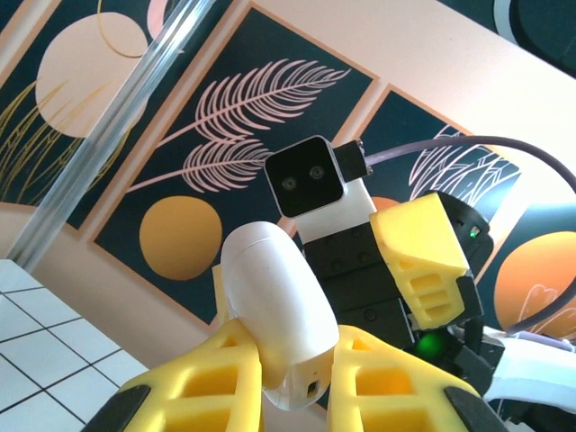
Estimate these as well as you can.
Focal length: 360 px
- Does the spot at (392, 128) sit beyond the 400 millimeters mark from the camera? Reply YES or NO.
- YES.
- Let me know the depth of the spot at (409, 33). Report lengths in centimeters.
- 74.7 centimeters.
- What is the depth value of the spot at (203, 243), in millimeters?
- 741 millimeters.
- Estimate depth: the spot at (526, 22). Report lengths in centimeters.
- 219.1 centimeters.
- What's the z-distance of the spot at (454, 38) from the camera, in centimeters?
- 74.1 centimeters.
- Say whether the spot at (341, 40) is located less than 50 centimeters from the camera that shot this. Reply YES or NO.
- NO.
